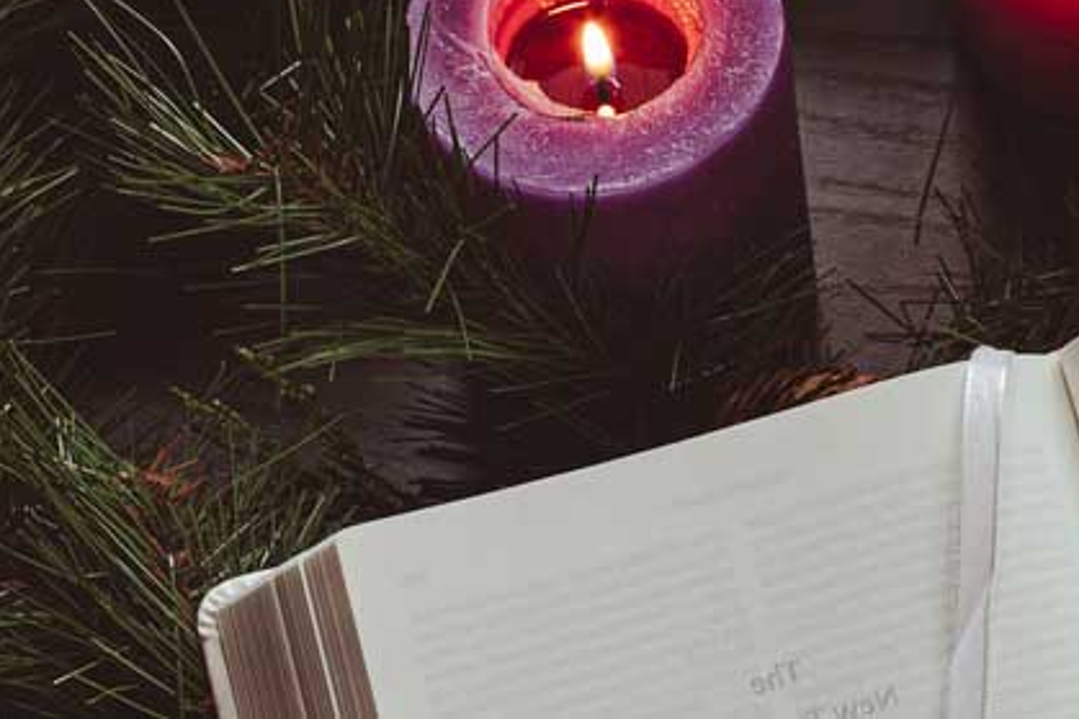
Depth to the bible page at [763, 575], please. [cm]
=> The camera sees the bible page at [763, 575] at a depth of 85.3 cm.
